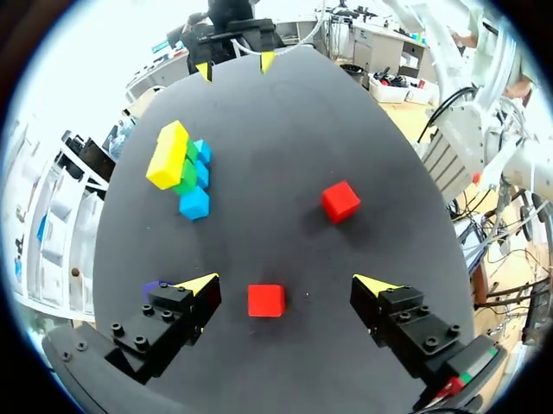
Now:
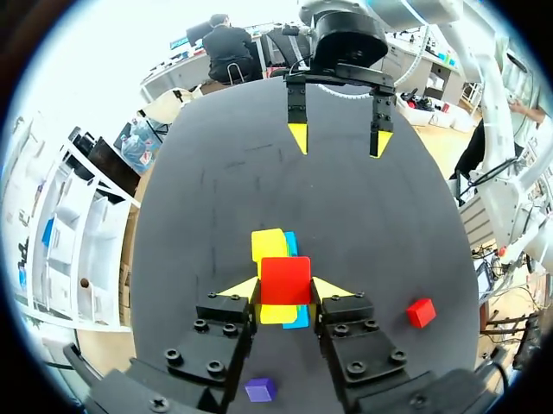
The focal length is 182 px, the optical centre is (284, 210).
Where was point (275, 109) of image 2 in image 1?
[221, 79]
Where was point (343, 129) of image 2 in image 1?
[271, 80]
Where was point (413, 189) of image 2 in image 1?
[331, 106]
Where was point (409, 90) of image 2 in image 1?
[381, 69]
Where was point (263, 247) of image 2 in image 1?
[165, 133]
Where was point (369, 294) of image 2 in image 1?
[271, 186]
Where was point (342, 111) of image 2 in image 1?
[276, 70]
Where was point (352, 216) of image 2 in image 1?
[261, 129]
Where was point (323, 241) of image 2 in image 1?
[232, 149]
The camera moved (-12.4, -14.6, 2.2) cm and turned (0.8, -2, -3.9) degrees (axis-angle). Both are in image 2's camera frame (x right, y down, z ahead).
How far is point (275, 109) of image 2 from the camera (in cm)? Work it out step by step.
In image 1: (221, 79)
Lens distortion: too large to triangulate
Depth ≈ 41.3 cm
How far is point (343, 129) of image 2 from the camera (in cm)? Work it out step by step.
In image 1: (271, 80)
Lens distortion: too large to triangulate
Depth ≈ 35.3 cm
